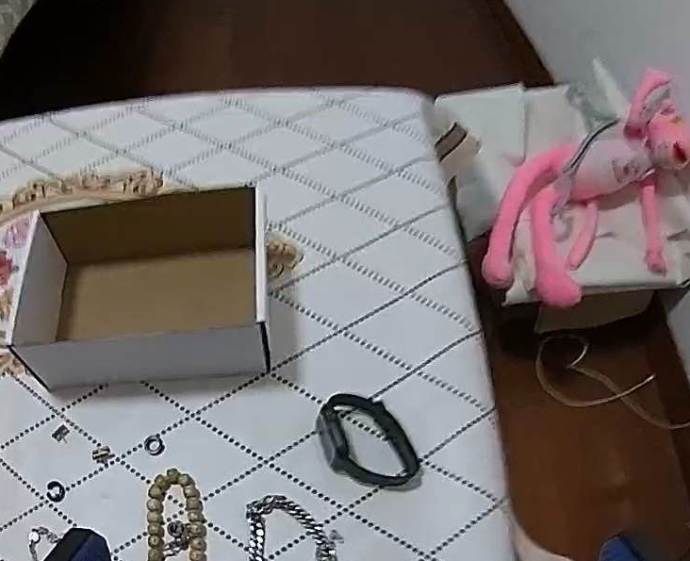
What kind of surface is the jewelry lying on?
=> It is lying on a table covered with a white cloth that has a dark dotted diamond pattern.
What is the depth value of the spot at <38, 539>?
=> Around 32.9 cm.
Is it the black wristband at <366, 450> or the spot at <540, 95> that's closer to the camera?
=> The black wristband at <366, 450>.
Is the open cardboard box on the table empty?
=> Yes, it looks empty.
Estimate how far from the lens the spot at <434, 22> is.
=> Around 150.3 cm.
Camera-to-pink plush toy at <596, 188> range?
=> Around 84.0 cm.
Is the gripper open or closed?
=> The gripper is open, with its two tips far apart at the bottom of the view.
